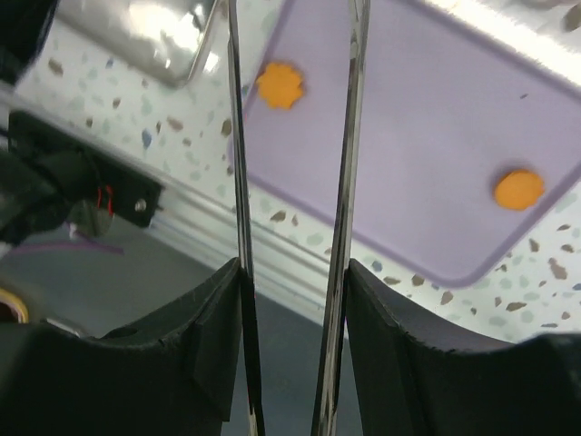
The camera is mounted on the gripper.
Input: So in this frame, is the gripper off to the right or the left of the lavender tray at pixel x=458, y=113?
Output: left
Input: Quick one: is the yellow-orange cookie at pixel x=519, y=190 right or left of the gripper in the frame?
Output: right
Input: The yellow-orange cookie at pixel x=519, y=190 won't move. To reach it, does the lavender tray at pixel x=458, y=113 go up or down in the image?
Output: down
